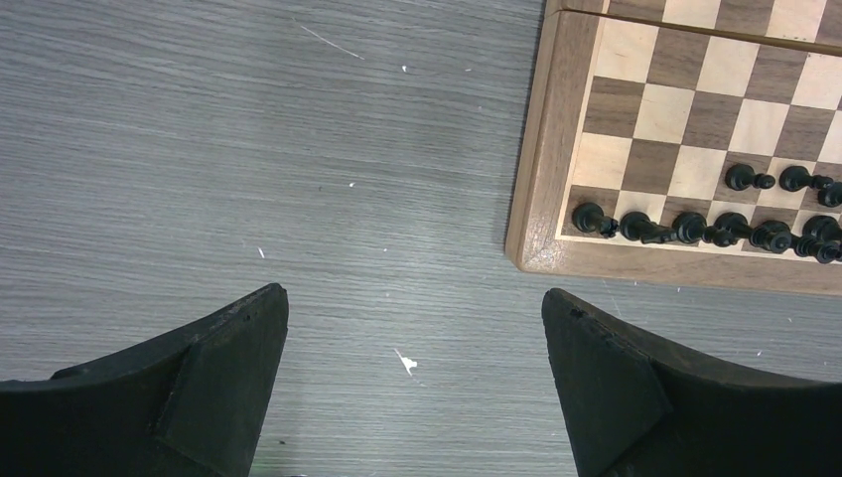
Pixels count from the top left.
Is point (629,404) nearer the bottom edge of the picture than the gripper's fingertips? Yes.
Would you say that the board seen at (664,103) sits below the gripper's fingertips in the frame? No.
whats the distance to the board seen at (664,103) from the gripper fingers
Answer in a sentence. The Euclidean distance from the gripper fingertips to the board seen at (664,103) is 18.9 cm.
